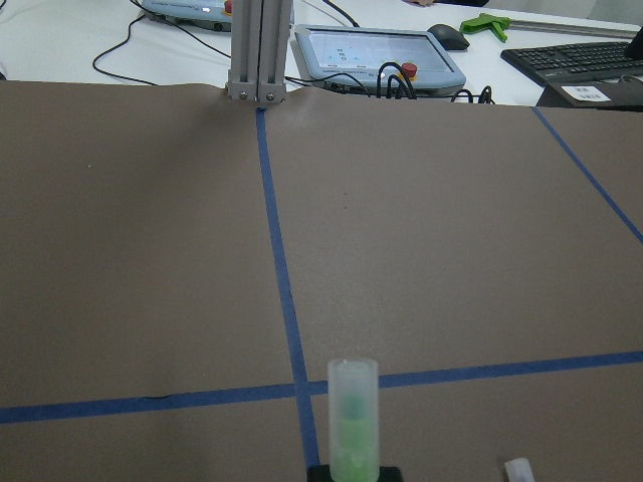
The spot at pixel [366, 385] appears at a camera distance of 13.9cm.
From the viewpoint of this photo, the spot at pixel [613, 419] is 34.8cm away.
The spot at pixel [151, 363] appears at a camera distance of 32.5cm.
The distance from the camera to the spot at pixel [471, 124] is 61.5cm.
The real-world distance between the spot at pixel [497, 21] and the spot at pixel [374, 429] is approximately 126.6cm.
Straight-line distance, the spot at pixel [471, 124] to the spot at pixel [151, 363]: 49.3cm.
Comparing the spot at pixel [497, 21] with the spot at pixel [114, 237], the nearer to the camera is the spot at pixel [114, 237].
